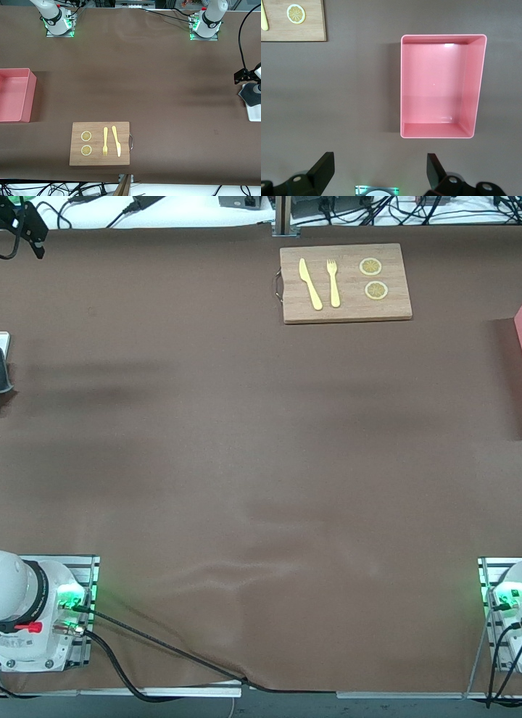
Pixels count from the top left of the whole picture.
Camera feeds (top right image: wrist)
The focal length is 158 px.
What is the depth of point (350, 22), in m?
0.53
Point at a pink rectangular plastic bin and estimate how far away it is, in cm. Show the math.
Pixel: (477, 85)
Edges: (443, 35), (443, 138)
Size in pixels = 138 - 35 = 103 px
Actual size: about 32.5 cm
Distance = focal length * actual size / size in pixels = 158 * 32.5 / 103 = 49.9 cm
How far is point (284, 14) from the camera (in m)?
0.52
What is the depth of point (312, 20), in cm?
52.1
